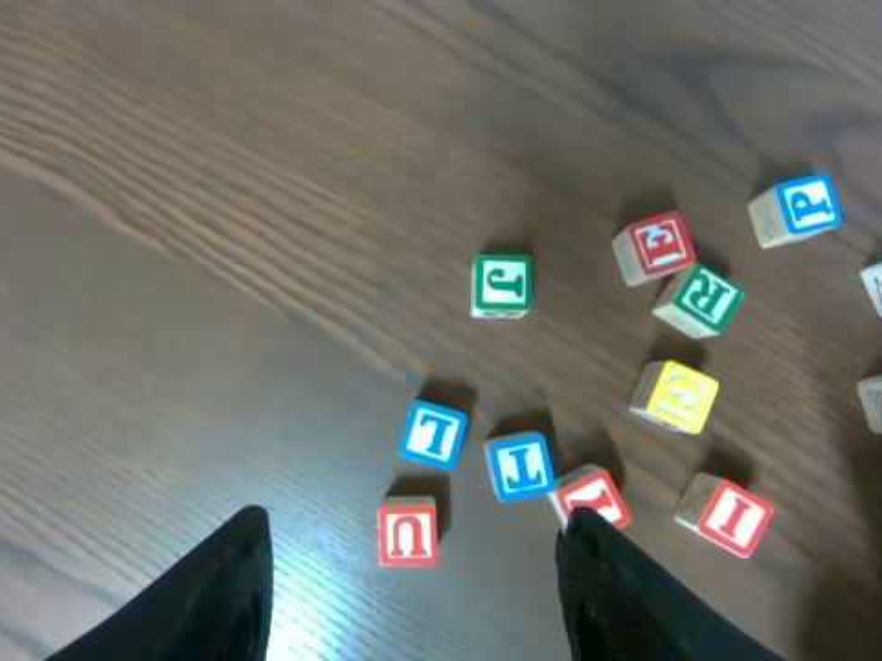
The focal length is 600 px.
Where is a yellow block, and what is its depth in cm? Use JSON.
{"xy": [677, 393], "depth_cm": 31.1}
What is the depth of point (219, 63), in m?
0.374
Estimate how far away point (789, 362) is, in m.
0.341
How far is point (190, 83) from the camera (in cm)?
37.3
